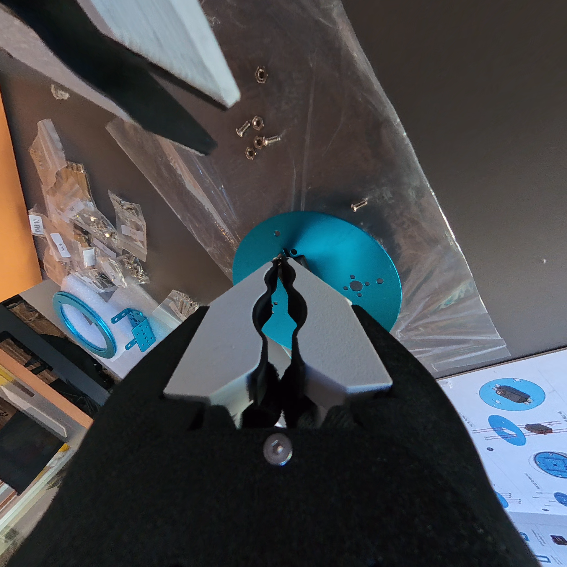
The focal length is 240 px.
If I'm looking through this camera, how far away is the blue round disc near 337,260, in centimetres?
about 14.8 centimetres
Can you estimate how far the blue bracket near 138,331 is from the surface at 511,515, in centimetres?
about 48.1 centimetres
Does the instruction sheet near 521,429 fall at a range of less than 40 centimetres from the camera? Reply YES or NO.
YES
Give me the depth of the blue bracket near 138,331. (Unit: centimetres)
about 30.5 centimetres
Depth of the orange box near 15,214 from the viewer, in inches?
about 10.9 inches
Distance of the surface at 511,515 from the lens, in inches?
about 10.3 inches
